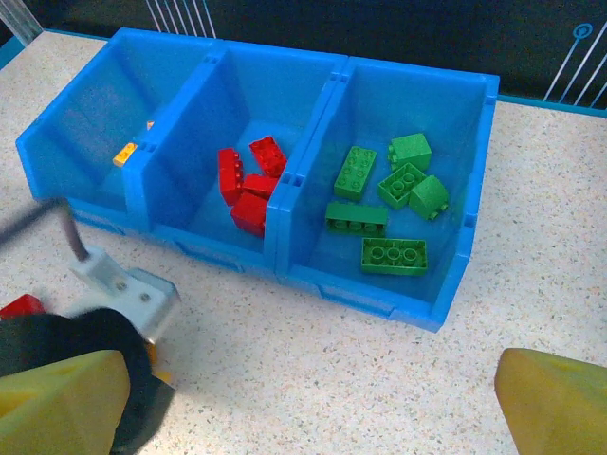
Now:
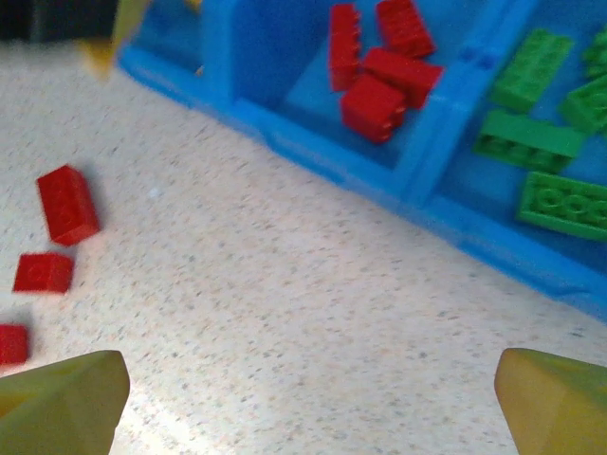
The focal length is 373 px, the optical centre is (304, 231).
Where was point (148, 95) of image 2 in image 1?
[90, 230]
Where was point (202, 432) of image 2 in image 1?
out of view
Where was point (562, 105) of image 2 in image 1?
[379, 191]
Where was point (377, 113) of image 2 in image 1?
[256, 217]
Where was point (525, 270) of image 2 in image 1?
[363, 303]
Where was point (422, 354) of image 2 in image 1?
[315, 382]
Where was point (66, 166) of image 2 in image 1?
[25, 295]
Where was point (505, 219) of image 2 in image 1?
[357, 272]
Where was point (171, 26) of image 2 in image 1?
[104, 177]
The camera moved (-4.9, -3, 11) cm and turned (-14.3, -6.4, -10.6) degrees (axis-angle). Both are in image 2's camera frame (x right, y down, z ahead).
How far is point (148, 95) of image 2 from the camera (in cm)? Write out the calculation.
Same point in image 1: (90, 230)
Lens distortion: small
With the camera's turn undone = (90, 230) rotated by (14.3, 6.4, 10.6) degrees = (146, 102)
Parallax in y = 102 - 95 = 7 px, too small to triangulate
Depth ≈ 35.5 cm
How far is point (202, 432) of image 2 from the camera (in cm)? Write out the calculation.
Same point in image 1: out of view, so can't triangulate
Depth ≈ 26.0 cm
